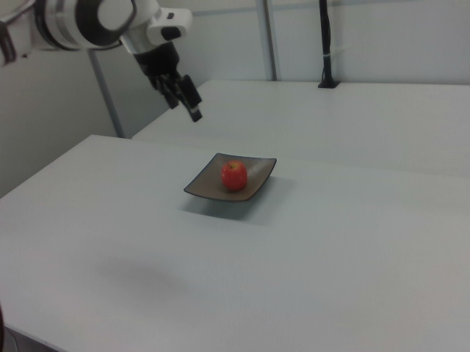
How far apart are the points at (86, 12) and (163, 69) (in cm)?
19.0
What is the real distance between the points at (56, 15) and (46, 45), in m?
0.08
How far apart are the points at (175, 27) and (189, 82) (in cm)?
10.3
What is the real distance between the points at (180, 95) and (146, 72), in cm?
7.5
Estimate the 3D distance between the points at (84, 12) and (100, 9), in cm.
2.4
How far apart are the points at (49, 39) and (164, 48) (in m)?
0.19
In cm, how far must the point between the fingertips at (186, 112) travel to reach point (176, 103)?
4.4
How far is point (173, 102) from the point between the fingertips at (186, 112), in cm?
4.5
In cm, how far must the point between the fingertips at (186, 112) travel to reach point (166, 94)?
5.6
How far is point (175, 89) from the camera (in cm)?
84.6
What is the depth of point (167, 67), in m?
0.81
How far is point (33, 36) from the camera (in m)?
0.71
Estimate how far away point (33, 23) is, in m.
0.70
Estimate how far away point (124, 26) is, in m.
0.70
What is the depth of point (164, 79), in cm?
85.0
